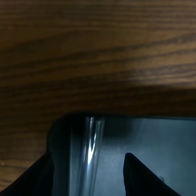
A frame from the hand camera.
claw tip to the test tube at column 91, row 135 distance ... 2.5 in
